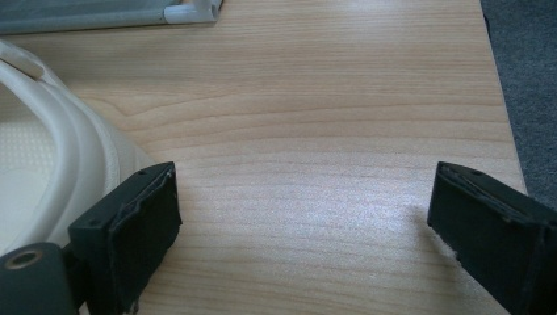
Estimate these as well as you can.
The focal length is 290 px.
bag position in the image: no bag visible
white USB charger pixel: can't see any white USB charger
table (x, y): (329, 99)
